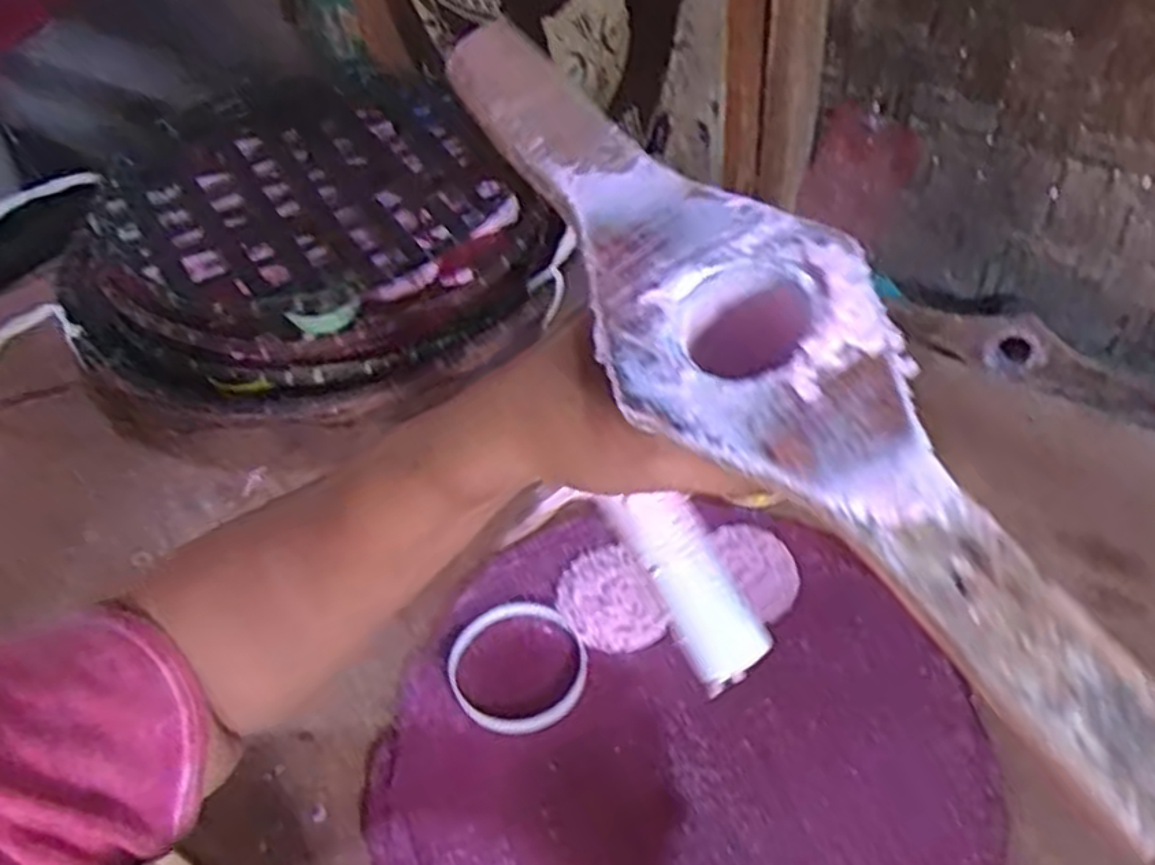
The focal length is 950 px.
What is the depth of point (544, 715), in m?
0.62
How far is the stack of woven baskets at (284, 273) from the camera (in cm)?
82.4
